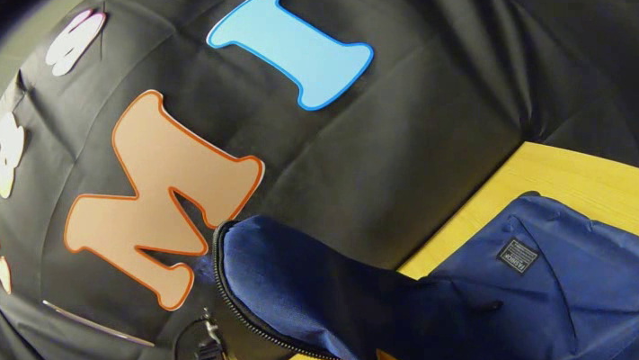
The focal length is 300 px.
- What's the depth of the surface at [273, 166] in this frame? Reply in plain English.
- Roughly 45.7 cm.
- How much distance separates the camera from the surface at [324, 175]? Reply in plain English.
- 46.5 cm, roughly.
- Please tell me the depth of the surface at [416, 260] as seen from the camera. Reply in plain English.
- Depth: 49.7 cm.
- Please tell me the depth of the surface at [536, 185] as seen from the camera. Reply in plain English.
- Around 36.8 cm.
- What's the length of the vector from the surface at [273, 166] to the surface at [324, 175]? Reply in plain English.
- That's roughly 8.4 cm.
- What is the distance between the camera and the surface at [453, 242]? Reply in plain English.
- Roughly 45.2 cm.
